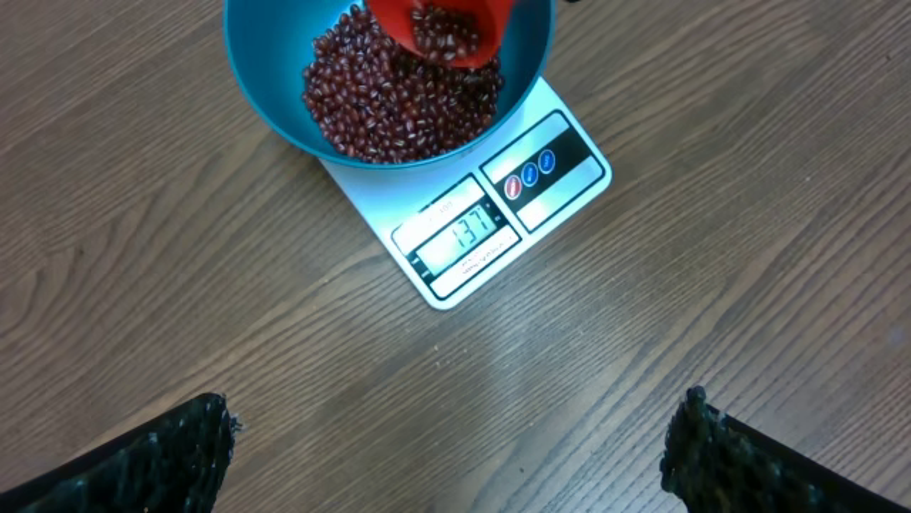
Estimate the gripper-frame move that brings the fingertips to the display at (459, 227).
Right 1 mm, down 43 mm, forward 210 mm
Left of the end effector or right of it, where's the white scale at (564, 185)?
Right
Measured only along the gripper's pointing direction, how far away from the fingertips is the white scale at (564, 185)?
227 mm
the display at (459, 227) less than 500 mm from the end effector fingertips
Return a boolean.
True
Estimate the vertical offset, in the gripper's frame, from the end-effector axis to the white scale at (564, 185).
Down 20 mm
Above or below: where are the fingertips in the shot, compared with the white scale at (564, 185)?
Below
